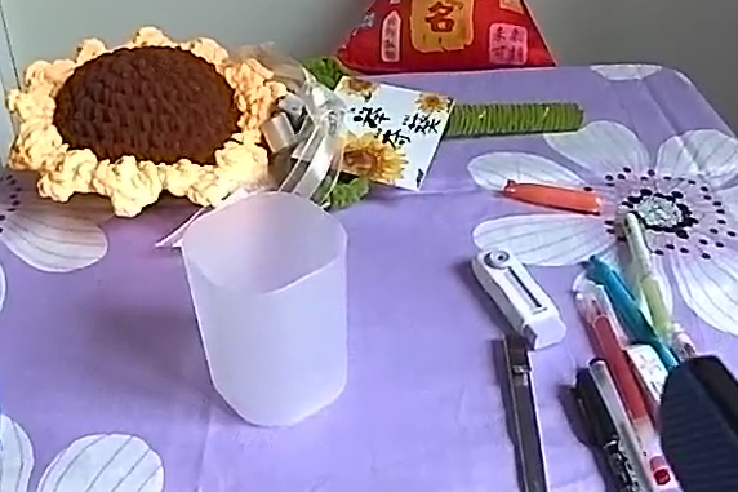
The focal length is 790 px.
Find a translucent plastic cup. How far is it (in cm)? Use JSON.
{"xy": [266, 264], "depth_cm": 36.7}
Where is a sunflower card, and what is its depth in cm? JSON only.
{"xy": [387, 124], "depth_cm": 56.8}
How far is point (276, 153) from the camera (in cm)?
55.1
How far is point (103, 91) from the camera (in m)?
0.528
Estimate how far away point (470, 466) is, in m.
0.354
